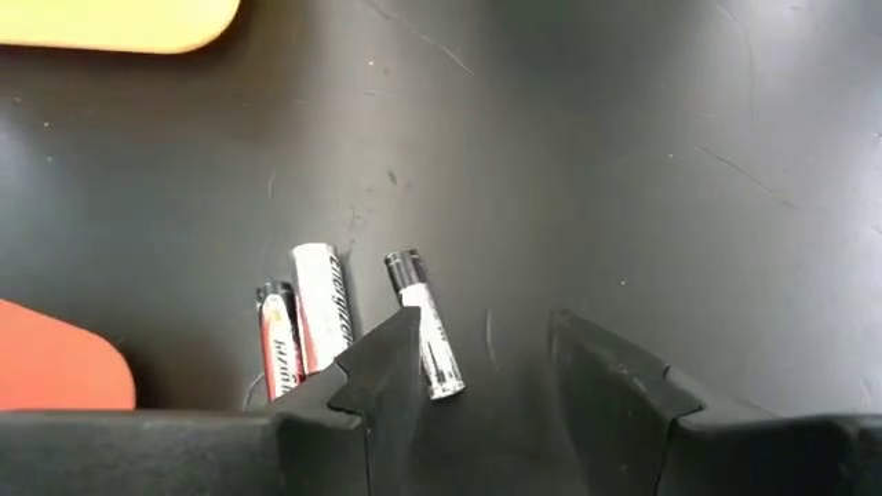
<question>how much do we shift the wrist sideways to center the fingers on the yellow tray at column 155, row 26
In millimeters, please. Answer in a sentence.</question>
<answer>Taken left-right from the claw, the yellow tray at column 155, row 26 is located 114 millimeters to the left.</answer>
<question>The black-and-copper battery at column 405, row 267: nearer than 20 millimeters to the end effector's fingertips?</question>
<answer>no</answer>
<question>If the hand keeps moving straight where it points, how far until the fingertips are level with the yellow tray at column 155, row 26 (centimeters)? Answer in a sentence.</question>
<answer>To be level with the yellow tray at column 155, row 26, the gripper must still advance 7.9 centimeters.</answer>
